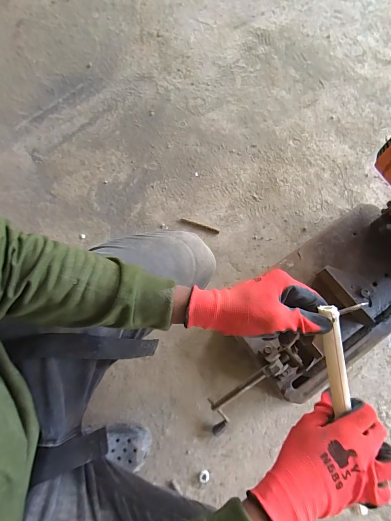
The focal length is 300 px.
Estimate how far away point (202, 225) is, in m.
0.79
